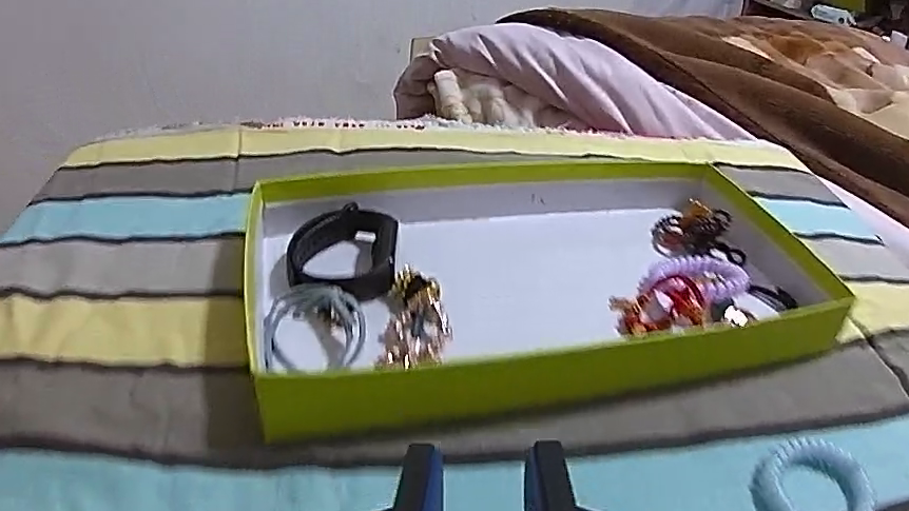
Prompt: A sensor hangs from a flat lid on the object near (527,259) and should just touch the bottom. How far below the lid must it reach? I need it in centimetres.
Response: 3.0 cm

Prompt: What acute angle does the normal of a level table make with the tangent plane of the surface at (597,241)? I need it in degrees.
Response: 88°

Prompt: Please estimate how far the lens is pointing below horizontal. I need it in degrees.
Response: 33°

